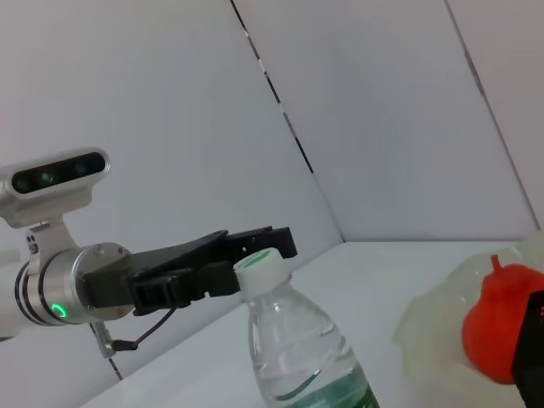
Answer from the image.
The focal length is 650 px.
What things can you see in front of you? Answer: I can see a robot arm with a black gripper and a camera, a clear plastic bottle, a red fruit-like object on a pale plate, a white table and pale panels behind it.
Tell me how far into the scene the spot at <496, 321> sits, measured from the camera. Answer in cm. Roughly is fine. Answer in JSON. Answer: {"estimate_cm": 45}
What distance separates the pale-green fruit plate at <429, 321> from the camera? Answer in cm. Roughly is fine. Answer in JSON. Answer: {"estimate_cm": 52}
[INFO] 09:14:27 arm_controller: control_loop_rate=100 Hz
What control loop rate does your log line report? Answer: 100 Hz
What's the depth of the point at <479, 120> in this frame? Answer in cm. Roughly is fine. Answer in JSON. Answer: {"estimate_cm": 68}
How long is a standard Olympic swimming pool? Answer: 50 metres
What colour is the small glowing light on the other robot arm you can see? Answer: The small glowing light is green.
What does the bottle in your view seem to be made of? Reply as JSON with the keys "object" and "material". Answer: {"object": "bottle", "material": "plastic"}
